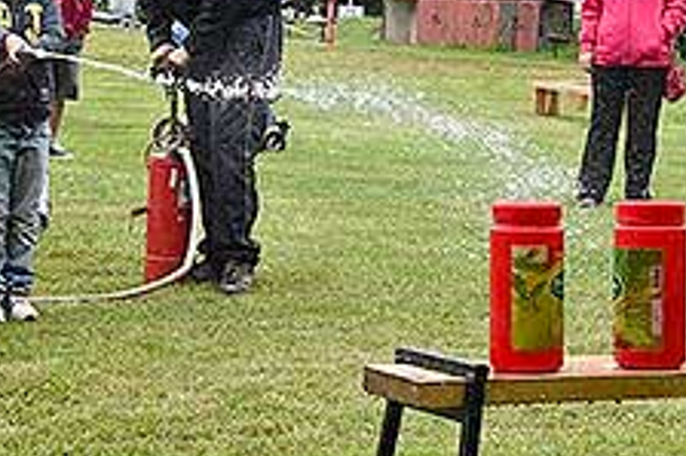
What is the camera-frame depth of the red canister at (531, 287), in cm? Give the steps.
Edges: (526, 200), (526, 374)
Real size parallel to the image plane ≈ 32.8 cm
Apparent size = 374 − 200 = 174 px
Focal length ≈ 2420 px
Distance from the camera = focal length × real size ÷ apparent size = 2420 × 32.8 ÷ 174 = 456.2 cm
